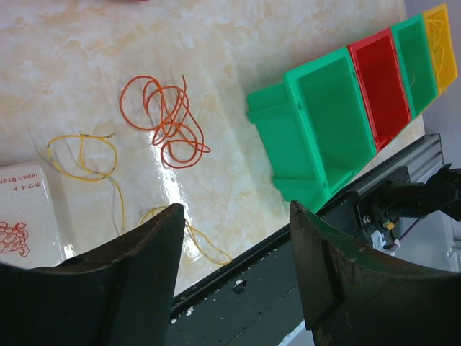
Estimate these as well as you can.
width check, the green bin located at column 303, row 122 vs 9 inches: is it wider
(yes/no)
no
Is the white printed box located at column 31, row 244 farther from the camera than the yellow bin located at column 436, row 17, or is it the other way around?
the yellow bin
Depth reading at the red bin located at column 373, row 54?
16.3 inches
The green bin located at column 303, row 122 is how far from the camera?
11.1 inches
